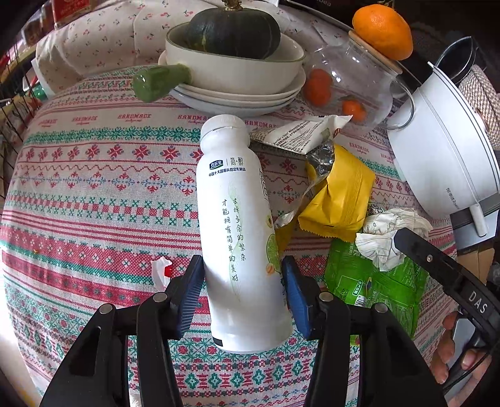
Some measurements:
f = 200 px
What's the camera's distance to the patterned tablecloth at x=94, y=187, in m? Approx. 0.138 m
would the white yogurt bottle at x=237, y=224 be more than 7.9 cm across No
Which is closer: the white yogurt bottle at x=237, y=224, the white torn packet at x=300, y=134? The white yogurt bottle
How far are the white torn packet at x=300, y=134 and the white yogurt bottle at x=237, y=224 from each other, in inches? Approx. 4.1 in
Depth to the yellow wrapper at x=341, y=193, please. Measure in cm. Approx. 14.1 cm
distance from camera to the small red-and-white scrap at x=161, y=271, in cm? Approx. 13.3 cm
